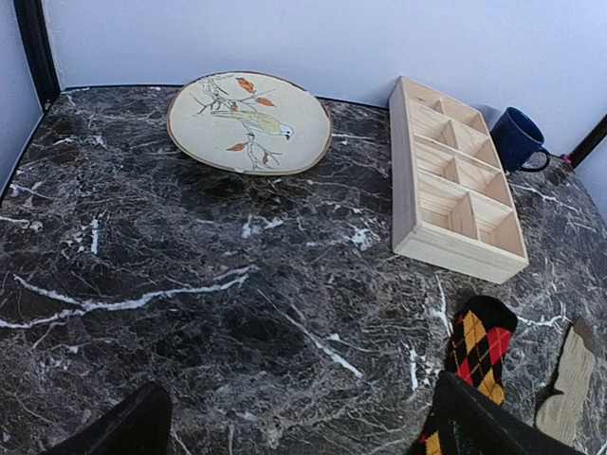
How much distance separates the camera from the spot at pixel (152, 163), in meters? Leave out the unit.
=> 0.329
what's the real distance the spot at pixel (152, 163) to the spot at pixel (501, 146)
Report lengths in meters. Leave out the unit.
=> 0.536
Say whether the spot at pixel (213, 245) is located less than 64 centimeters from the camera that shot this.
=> yes
